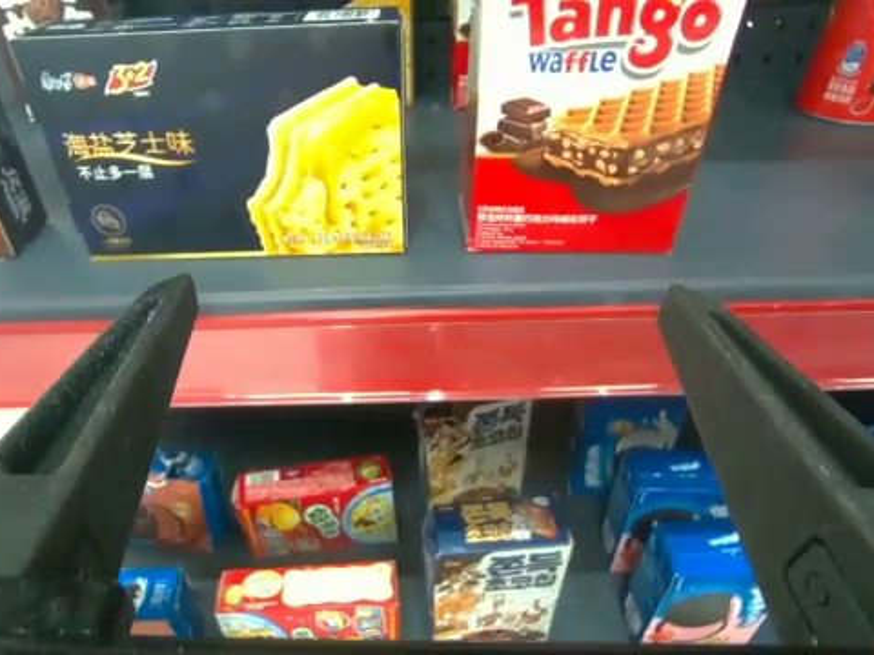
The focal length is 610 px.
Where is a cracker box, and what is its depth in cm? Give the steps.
Pixel: (226, 137)
Edge pixels: (53, 149), (405, 126)
Size in the image = sqrt((405 - 53)^2 + (149 - 126)^2) = 353 px
Real size: about 15.8 cm
Distance from the camera = focal length * real size / size in the image = 610 * 15.8 / 353 = 27.3 cm
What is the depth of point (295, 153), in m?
0.268
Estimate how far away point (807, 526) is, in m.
0.080
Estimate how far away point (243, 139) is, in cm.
26.5
